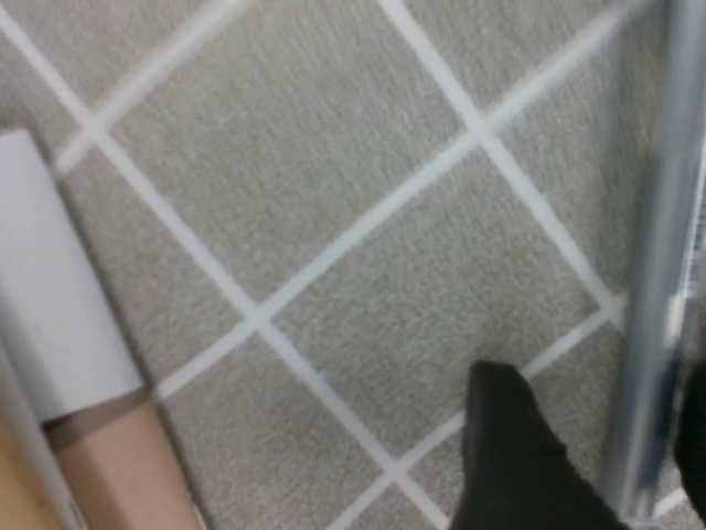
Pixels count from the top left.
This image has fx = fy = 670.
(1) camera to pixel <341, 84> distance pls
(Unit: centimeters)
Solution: It's 10.8cm away.
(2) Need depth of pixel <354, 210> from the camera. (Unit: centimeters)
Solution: Around 11.2cm.
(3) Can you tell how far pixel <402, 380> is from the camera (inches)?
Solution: Depth: 4.7in.
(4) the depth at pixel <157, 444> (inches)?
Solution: Around 4.7in.
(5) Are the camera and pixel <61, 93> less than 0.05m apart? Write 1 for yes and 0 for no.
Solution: 0
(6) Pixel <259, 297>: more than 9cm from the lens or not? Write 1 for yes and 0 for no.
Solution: 1
